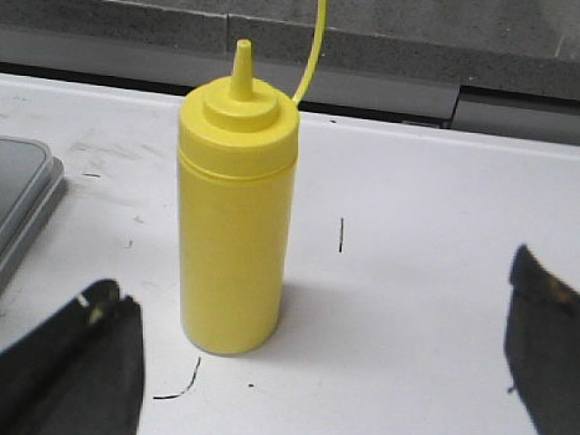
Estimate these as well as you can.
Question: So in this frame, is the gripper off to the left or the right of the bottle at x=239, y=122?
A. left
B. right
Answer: B

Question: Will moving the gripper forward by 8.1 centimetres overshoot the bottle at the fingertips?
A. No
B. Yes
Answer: A

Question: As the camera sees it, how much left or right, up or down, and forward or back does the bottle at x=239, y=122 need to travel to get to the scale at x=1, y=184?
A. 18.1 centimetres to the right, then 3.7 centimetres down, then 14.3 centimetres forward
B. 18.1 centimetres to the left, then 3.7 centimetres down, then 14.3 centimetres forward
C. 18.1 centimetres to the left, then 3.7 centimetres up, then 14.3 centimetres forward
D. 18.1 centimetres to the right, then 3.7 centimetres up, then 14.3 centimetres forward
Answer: B

